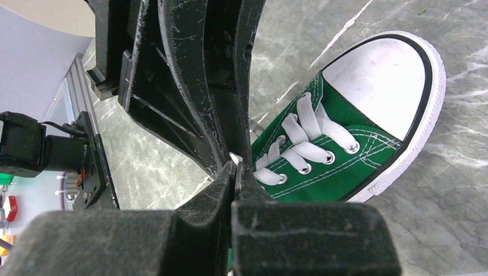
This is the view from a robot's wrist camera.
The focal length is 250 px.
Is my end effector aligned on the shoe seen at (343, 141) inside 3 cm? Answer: No.
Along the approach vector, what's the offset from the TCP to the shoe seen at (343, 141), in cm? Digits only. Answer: 1.8
